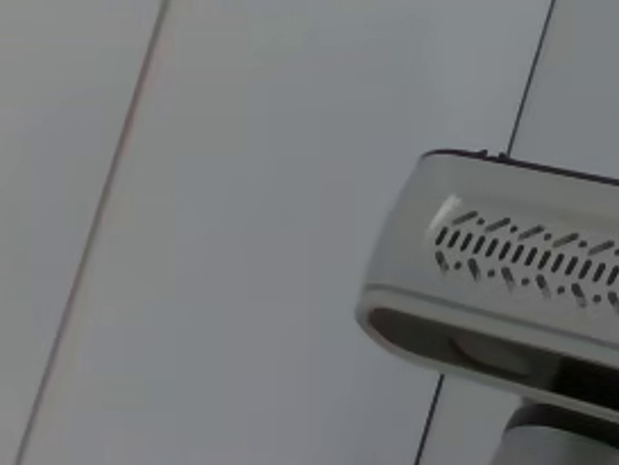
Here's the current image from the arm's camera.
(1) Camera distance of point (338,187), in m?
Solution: ~0.817m
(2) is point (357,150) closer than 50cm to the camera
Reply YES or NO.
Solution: NO
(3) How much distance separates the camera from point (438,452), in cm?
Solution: ~97.3cm
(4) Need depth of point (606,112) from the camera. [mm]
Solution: ~975mm
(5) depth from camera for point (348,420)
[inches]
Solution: ~34.8in
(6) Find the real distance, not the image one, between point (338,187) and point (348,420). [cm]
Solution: ~16.3cm
